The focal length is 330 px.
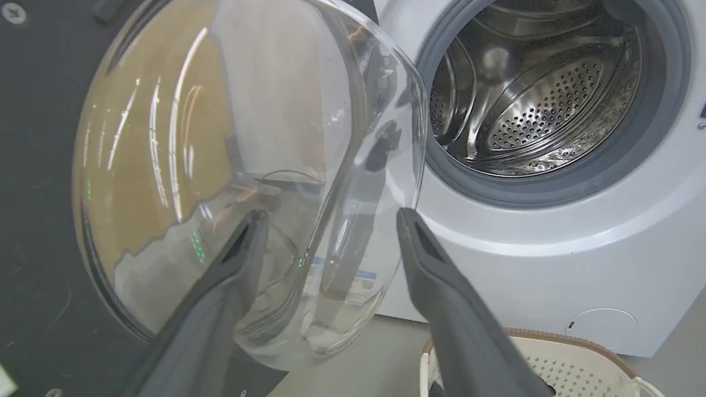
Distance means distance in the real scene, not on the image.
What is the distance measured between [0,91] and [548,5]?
84.3 cm

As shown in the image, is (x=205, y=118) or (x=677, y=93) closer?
(x=205, y=118)

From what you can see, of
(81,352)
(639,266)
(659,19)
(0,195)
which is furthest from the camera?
(639,266)

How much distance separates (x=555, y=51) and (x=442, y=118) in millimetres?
277

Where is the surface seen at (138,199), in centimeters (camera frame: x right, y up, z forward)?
(-11.6, -0.1, 17.0)

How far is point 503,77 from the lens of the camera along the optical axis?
77.1 cm

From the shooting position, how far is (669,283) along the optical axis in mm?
504

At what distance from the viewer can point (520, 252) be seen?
541 millimetres

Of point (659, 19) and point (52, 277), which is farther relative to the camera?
point (659, 19)

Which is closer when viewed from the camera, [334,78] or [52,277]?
[52,277]

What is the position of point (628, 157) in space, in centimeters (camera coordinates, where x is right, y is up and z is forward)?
(37.6, 5.6, 44.8)

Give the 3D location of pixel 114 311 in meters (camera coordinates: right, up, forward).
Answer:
(-0.135, -0.064, 0.175)

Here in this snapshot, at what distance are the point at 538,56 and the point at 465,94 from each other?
0.17 m

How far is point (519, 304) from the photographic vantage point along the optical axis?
58.8 centimetres

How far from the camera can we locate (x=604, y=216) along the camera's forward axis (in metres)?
0.49

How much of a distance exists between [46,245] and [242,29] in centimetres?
15.4

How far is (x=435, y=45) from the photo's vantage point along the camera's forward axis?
0.43 m

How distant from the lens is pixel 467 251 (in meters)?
0.56

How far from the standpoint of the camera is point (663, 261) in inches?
19.22

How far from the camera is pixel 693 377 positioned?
57.6 cm

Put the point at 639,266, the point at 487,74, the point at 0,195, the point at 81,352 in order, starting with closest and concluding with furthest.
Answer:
the point at 0,195, the point at 81,352, the point at 639,266, the point at 487,74

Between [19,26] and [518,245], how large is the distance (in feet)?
1.99

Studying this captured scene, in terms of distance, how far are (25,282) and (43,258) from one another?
0.01m
